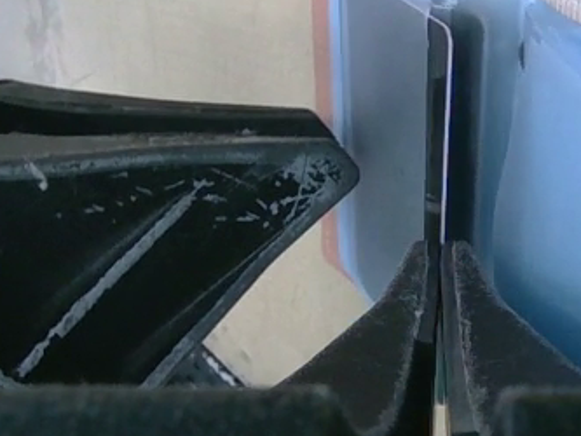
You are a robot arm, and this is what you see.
more remote of the point at <222, 377> and the point at <548, 86> - The point at <222, 377>
the point at <306, 290> vs the point at <536, 283> nearer - The point at <536, 283>
the point at <506, 217> depth - 14.3 centimetres
distance from the point at <222, 377> to the point at <171, 203> - 21.4 centimetres
farther item, the point at <386, 332> vs the point at <171, 203> - The point at <171, 203>
Distance (the point at <506, 217>, the point at <386, 332>) - 5.7 centimetres
